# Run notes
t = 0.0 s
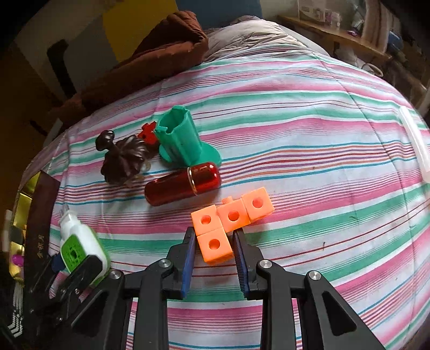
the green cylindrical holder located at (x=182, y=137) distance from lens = 5 inches
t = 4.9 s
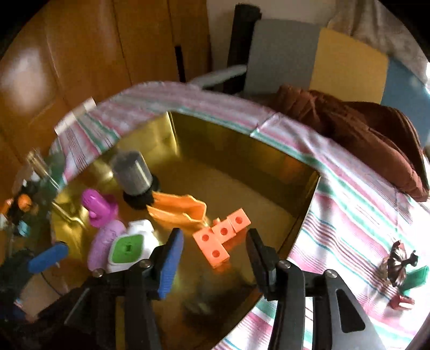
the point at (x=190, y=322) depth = 5 inches
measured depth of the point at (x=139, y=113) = 16 inches
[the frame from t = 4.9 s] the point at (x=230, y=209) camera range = 8 inches
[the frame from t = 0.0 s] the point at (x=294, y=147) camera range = 6 inches
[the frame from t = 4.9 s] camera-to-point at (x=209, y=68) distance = 46 inches
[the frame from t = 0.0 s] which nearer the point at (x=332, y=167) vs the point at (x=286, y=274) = the point at (x=286, y=274)
